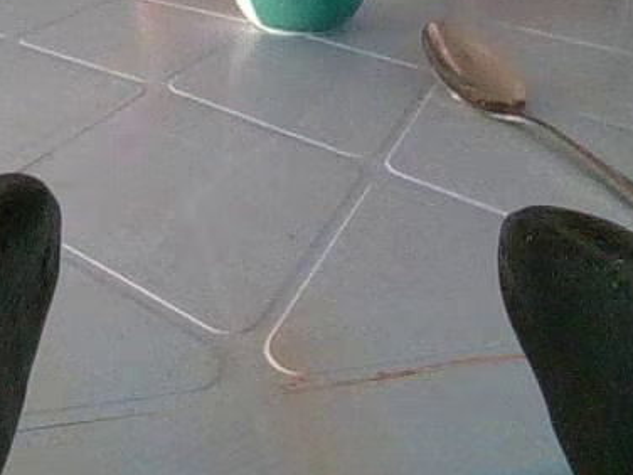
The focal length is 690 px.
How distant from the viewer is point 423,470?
0.506 ft

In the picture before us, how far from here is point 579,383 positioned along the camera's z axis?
0.285ft

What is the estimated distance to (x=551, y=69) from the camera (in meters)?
0.370

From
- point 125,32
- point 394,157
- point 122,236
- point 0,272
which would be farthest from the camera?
point 125,32

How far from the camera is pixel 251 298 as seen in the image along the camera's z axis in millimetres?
192

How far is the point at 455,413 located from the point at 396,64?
227 mm

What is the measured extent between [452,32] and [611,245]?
272mm

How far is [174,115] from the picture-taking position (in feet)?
0.932

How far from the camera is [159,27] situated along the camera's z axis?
0.378 m

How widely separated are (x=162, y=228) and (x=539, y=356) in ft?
0.470

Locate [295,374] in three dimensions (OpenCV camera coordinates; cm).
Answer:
(-0.5, 3.3, 17.1)

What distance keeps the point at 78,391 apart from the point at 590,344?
0.116m

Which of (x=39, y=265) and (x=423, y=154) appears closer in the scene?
(x=39, y=265)

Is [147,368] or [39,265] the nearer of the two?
[39,265]

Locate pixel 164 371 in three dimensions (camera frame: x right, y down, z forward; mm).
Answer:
(-37, 32, 167)

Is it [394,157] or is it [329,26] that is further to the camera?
[329,26]

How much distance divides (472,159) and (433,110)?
4.5 centimetres

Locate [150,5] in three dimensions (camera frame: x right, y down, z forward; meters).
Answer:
(-0.103, -0.145, 0.411)

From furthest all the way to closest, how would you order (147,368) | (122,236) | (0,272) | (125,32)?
(125,32) → (122,236) → (147,368) → (0,272)

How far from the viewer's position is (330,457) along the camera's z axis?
0.154 meters

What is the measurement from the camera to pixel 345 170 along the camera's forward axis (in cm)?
25.8

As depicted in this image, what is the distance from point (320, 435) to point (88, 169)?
0.137m

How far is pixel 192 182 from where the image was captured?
9.48 inches
